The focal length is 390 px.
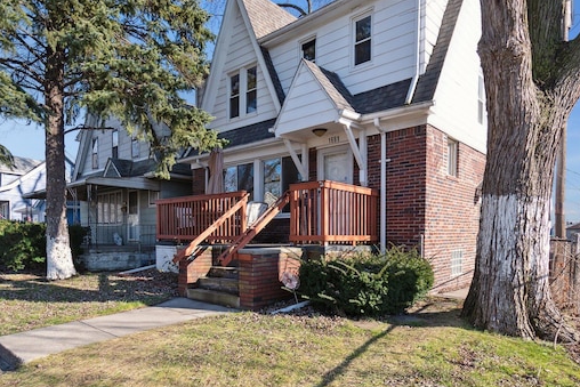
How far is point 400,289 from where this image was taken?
6.11m

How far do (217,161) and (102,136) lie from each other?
11008 mm

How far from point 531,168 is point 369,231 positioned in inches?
139

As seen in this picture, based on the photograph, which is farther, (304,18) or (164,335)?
(304,18)

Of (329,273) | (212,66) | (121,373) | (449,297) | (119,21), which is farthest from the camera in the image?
(212,66)

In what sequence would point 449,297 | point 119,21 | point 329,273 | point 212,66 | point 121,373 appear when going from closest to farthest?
point 121,373, point 329,273, point 449,297, point 119,21, point 212,66

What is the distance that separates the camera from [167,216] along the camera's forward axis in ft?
32.3

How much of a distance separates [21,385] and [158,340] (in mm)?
1496

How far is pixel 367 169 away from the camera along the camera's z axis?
8702mm

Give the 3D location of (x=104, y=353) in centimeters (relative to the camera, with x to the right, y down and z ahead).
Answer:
(-210, 181, 429)

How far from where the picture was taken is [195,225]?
924 cm

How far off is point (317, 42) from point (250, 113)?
2740 mm

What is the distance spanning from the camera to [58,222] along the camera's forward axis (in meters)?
9.66

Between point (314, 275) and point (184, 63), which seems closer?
point (314, 275)

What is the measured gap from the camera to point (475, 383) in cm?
367

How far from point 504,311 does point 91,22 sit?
897 cm

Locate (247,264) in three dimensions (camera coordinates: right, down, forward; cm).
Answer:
(-72, 119, 653)

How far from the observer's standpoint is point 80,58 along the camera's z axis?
8599 millimetres

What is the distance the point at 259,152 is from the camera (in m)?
11.0

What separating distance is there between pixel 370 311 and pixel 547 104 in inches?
146

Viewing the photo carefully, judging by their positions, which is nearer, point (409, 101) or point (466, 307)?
point (466, 307)

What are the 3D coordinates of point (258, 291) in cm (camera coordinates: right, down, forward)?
(-53, 164, 648)

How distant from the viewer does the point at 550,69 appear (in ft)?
18.2
